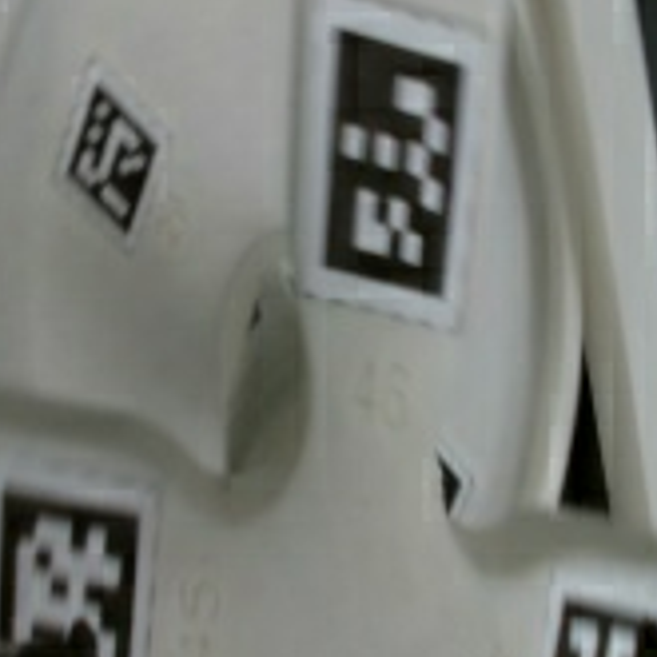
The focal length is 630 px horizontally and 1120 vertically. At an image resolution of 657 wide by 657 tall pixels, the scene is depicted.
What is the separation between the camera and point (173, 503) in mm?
120

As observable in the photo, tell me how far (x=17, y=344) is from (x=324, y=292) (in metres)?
0.120

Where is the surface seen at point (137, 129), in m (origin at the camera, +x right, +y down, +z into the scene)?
(-0.059, -0.035, 0.196)

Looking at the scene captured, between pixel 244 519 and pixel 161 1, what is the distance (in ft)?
0.363

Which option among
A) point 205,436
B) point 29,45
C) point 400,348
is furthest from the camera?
point 205,436

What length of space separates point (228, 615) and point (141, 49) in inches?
4.47

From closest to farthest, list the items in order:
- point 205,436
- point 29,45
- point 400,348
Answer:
point 400,348 → point 29,45 → point 205,436

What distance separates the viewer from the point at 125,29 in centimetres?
19.1

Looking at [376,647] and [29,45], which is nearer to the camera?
[376,647]

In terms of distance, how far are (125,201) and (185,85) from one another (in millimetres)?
28

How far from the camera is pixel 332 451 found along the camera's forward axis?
0.392ft

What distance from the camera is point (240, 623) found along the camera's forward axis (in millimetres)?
120

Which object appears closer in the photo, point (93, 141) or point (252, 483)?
point (252, 483)

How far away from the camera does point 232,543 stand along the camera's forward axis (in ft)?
0.392

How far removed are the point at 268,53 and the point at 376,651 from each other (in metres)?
0.117

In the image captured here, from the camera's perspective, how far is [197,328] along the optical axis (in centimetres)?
20.6

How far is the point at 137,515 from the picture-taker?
0.399 feet

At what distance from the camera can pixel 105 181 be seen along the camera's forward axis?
19.6 centimetres

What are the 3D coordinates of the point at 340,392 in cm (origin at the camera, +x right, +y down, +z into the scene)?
(0.2, 0.7, 11.9)

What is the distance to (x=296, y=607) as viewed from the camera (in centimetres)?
12.1

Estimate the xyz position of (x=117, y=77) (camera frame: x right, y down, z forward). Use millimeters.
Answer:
(-64, -43, 193)

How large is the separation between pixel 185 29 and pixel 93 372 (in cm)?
6.7

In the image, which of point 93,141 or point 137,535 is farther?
point 93,141
